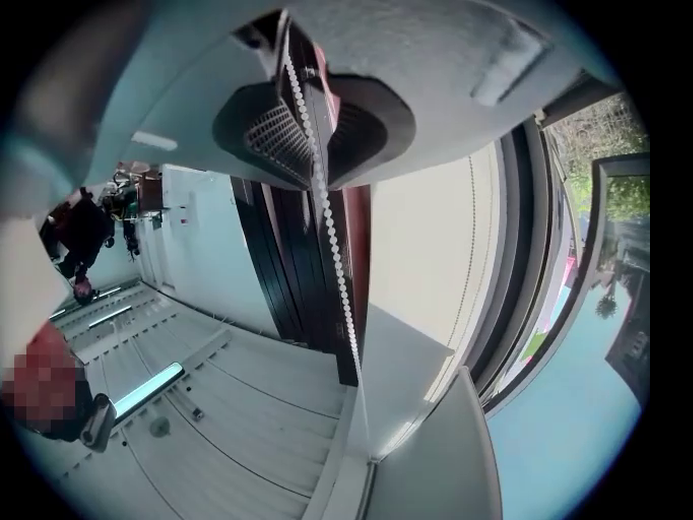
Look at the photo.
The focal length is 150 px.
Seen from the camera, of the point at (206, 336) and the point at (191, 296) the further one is the point at (191, 296).
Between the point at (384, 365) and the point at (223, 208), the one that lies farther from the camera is the point at (223, 208).
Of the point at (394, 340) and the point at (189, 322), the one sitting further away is the point at (189, 322).
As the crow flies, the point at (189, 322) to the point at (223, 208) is 7.9 feet.
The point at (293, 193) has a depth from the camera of 1.4 feet.
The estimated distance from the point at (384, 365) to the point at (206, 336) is 9.4 feet.
